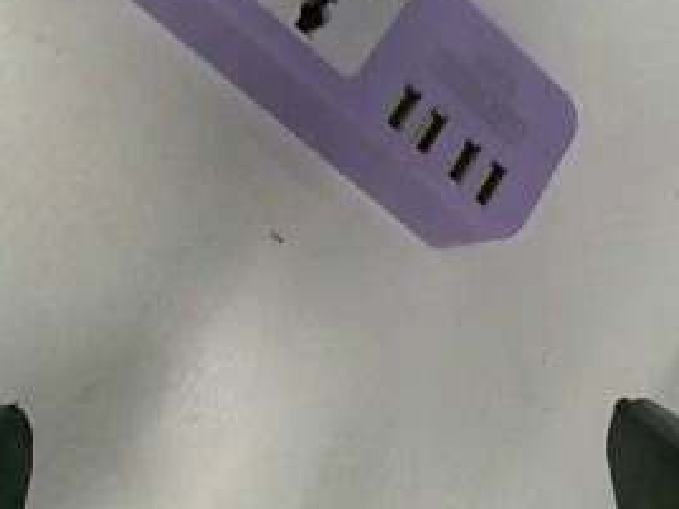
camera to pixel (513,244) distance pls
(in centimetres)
29.7 cm.
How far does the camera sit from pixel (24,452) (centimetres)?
14.9 cm.
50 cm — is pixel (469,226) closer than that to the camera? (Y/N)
Y.
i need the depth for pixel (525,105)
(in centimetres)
26.4 cm.
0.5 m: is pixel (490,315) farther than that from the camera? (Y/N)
N.
